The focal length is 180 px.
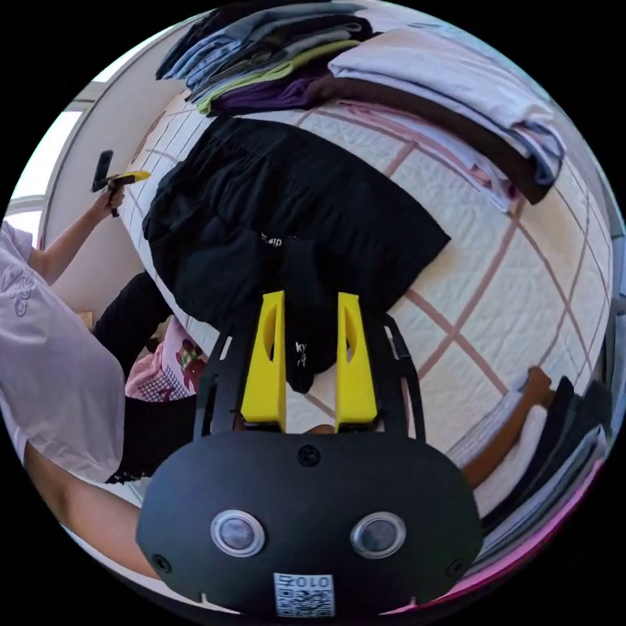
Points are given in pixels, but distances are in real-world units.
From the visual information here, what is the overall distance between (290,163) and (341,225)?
110 mm

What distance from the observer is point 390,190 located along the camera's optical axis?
15.9cm

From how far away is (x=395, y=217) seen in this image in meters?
0.160

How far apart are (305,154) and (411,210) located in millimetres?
144

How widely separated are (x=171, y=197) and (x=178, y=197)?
16 mm

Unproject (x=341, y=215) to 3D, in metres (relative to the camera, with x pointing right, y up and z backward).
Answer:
(0.030, 0.112, -0.178)

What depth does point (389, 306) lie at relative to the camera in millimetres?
180

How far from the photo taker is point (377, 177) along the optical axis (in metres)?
0.159

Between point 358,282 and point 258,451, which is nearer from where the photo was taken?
point 258,451

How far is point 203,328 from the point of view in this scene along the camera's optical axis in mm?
248

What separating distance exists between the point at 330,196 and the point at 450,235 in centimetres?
13.8

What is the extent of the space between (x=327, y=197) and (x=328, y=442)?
217 millimetres

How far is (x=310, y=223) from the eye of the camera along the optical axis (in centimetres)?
19.0

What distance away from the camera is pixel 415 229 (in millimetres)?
157

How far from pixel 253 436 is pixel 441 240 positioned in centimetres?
21.1

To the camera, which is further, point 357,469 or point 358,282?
point 358,282

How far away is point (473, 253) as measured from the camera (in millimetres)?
147

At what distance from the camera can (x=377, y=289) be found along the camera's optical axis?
0.177 meters

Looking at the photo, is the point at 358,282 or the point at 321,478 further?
the point at 358,282

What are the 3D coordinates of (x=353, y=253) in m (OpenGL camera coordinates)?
(0.042, 0.068, -0.180)

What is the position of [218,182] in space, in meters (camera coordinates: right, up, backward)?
(-0.136, 0.195, -0.197)
